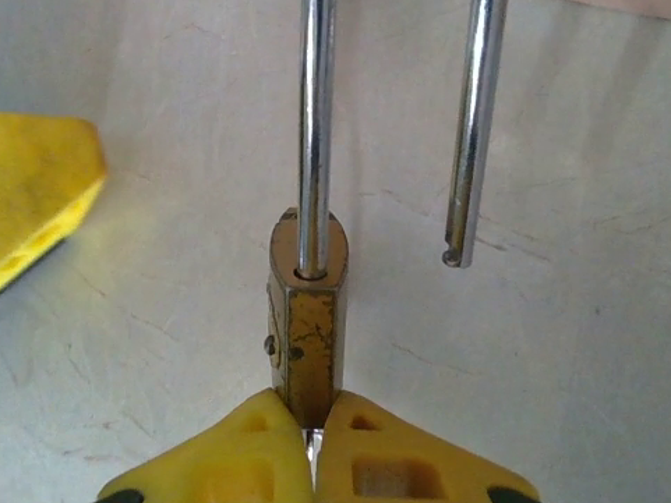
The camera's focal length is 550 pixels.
Work out how far the spot at x=420, y=17 is from the camera's viewpoint. Give it in centimetres. A rough figure will do. Format: JSON Answer: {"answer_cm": 11}
Between the spot at x=420, y=17 and the spot at x=338, y=300, what's the distance (centimetres)? A rough figure will do. Format: JSON Answer: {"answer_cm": 7}
Where along the depth axis is the spot at x=208, y=130, counting from the camera (centimetres)? A rough figure will do. Format: JSON Answer: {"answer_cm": 14}
What's the camera depth reading for the spot at x=201, y=329 (centimetres)? A rough figure will do. Format: JSON Answer: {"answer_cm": 14}
